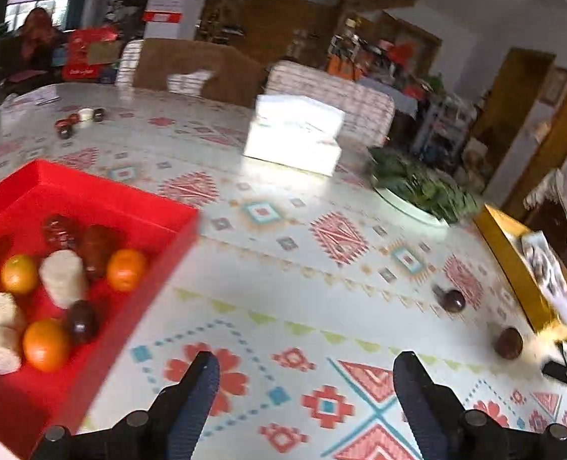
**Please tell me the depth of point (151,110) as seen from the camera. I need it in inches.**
roughly 22 in

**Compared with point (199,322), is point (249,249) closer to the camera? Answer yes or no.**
no

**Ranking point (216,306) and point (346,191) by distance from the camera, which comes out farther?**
point (346,191)

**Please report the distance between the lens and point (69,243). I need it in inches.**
roughly 8 in

